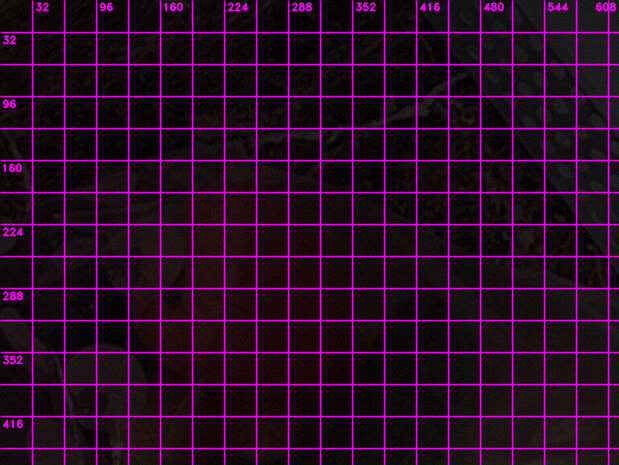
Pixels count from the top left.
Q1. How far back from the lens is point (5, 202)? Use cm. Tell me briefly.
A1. 30.8 centimetres or so.

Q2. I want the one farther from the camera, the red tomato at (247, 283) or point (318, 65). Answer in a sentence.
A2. Point (318, 65) is farther.

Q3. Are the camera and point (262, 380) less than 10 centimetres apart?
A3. no

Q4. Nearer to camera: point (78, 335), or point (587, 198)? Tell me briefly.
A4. Point (78, 335), by the look of it.

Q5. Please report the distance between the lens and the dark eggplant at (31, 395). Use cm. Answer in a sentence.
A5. Its depth is about 23.3 centimetres.

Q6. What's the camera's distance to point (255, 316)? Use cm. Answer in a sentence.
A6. Point (255, 316) sits about 21.0 centimetres away.

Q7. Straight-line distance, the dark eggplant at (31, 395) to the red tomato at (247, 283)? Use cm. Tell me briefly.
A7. Close to 9.0 centimetres.

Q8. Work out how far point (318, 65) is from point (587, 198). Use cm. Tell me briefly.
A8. Close to 14.8 centimetres.

